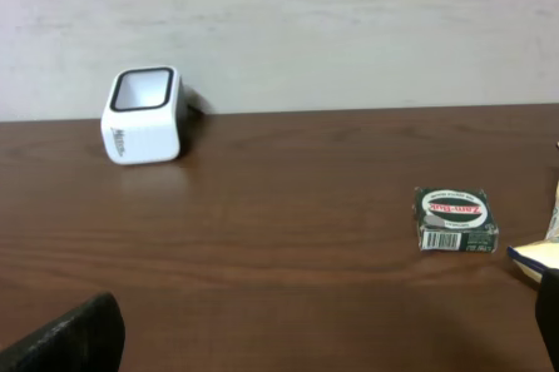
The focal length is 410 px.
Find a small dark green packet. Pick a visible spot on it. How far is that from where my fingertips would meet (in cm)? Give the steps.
Where the fingertips would meet: pixel (316, 319), depth ≈ 9.5 cm
Small dark green packet: pixel (455, 223), depth ≈ 34.2 cm
Ahead = object depth - fingertip depth = 34.2 - 9.5 = 24.7 cm
Right of the fingertips ≈ 11.7 cm
Down from the fingertips ≈ 1.0 cm
Straight-line distance = sqrt(ahead^2 + right^2 + down^2) = sqrt(24.7^2 + 11.7^2 + 1.0^2) = 27.3 cm
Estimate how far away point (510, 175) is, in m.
0.441
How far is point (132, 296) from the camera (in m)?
0.322
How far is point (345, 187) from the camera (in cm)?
44.0
